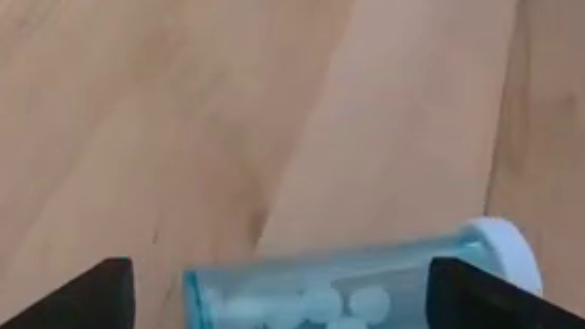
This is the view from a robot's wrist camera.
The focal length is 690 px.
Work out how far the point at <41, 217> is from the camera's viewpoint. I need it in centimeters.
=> The point at <41, 217> sits about 13.5 centimeters away.
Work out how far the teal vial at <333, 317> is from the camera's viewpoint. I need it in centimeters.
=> The teal vial at <333, 317> sits about 12.0 centimeters away.
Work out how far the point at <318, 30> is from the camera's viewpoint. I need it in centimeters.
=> The point at <318, 30> sits about 17.8 centimeters away.
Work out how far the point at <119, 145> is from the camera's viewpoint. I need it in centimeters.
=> The point at <119, 145> sits about 14.8 centimeters away.
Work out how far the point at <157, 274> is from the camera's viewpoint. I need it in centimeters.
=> The point at <157, 274> sits about 13.1 centimeters away.
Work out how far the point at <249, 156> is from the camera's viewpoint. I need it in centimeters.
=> The point at <249, 156> sits about 15.2 centimeters away.
